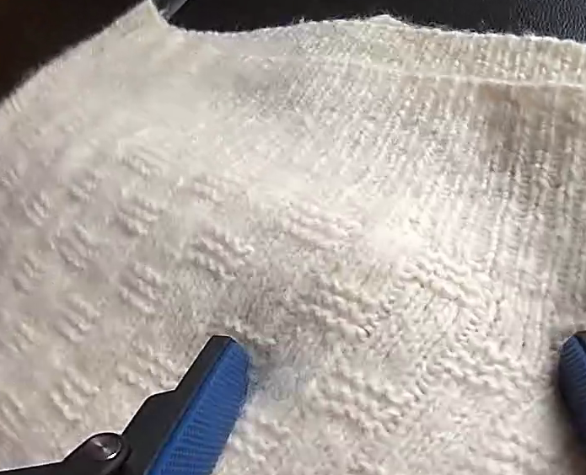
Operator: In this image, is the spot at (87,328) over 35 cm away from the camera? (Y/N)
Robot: N
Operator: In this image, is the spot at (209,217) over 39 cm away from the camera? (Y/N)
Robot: N
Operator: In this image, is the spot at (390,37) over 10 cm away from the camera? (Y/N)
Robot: Y
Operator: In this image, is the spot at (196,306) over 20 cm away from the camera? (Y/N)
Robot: N
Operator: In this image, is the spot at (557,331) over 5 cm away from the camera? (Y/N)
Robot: Y
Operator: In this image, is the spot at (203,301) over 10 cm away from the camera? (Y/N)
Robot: Y
